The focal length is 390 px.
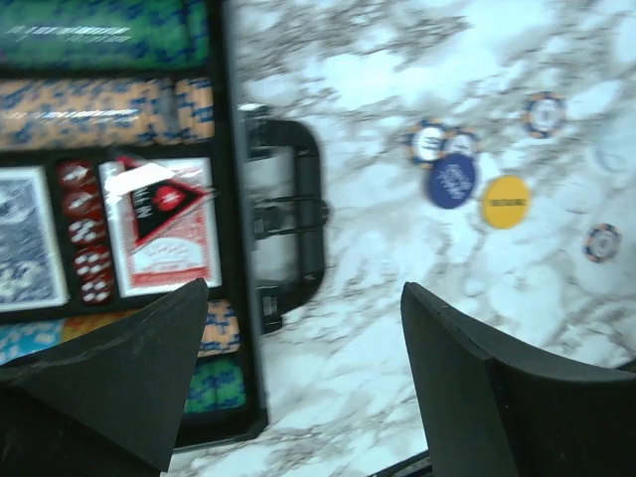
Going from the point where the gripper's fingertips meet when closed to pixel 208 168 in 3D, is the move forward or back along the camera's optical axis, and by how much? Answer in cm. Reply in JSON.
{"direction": "forward", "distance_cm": 11.3}

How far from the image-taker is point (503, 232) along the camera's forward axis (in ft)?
1.17

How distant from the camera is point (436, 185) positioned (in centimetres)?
32.3

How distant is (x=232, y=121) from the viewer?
239mm

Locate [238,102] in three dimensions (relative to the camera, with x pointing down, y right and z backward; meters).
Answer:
(-0.085, -0.050, -0.235)

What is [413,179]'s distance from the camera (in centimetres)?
32.5

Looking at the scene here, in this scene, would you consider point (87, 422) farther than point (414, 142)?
No

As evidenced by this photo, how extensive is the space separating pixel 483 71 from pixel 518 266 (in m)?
0.18

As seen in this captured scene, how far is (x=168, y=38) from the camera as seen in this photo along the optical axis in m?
0.22

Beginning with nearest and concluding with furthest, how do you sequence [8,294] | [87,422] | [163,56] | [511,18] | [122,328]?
[87,422], [122,328], [163,56], [8,294], [511,18]

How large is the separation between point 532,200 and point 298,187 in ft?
0.73

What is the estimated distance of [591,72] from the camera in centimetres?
34.2

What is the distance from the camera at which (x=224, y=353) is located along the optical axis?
0.28 meters

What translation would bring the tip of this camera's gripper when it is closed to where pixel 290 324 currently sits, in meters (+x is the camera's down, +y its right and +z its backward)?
(0.050, -0.019, -0.179)

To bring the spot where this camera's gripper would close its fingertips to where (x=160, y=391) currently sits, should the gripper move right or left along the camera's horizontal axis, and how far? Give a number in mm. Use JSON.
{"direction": "left", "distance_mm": 37}

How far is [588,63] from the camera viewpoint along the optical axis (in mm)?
339

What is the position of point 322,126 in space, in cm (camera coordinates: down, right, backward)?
(-9.0, 0.1, -29.9)

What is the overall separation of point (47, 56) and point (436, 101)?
267 mm

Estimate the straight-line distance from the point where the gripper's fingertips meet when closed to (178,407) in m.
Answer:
0.06

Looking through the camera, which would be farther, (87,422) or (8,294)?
(8,294)

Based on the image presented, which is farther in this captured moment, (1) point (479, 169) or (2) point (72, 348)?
(1) point (479, 169)

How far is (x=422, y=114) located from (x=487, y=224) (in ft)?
0.38

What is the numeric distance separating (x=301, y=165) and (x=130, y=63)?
0.12 m

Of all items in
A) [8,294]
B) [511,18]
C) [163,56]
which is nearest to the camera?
[163,56]

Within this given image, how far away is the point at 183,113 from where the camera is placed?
0.23m

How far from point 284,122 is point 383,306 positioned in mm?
179

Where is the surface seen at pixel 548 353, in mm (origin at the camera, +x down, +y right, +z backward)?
(24, 49, -82)
